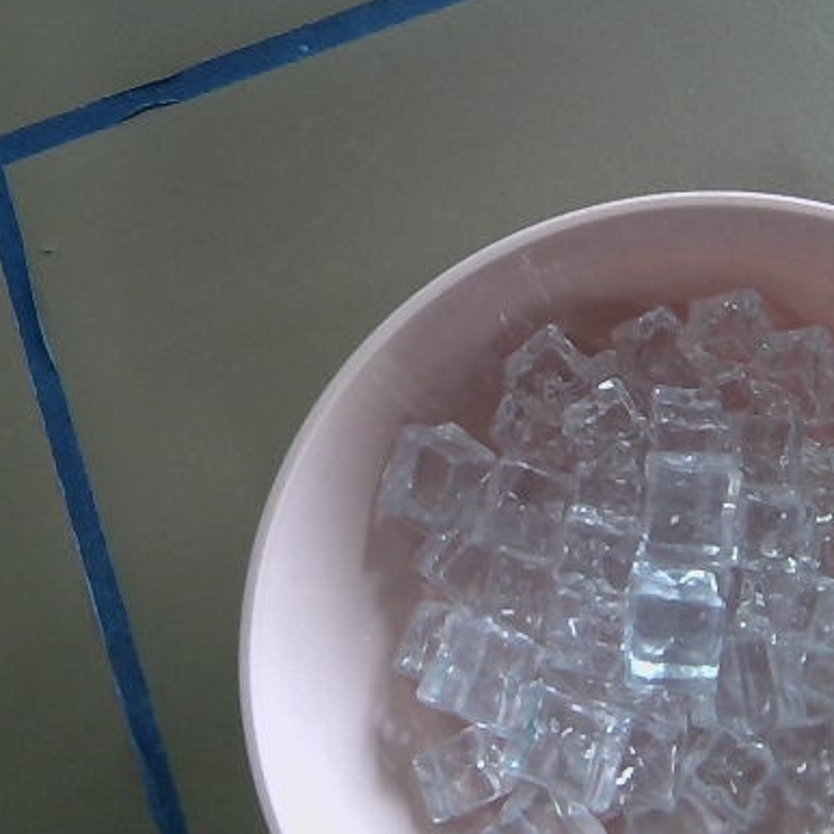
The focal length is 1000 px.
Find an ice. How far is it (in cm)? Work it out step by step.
Location: (433, 474)
Opposite edges: (414, 525), (455, 427)
Size in the image = √((455 - 414)² + (525 - 427)²) = 106 px
True size ≈ 2.9 cm
Distance = focal length · true size / size in the image = 1000 · 2.9 / 106 = 27.4 cm
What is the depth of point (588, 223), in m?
0.213
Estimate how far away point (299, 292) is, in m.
0.324
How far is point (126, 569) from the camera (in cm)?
32.7
